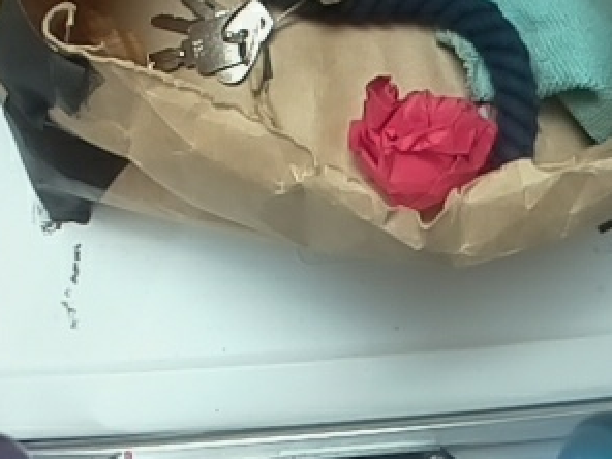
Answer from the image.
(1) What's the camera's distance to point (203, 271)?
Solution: 290mm
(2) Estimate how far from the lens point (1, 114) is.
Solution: 296mm
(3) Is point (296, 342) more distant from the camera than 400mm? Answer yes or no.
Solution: no
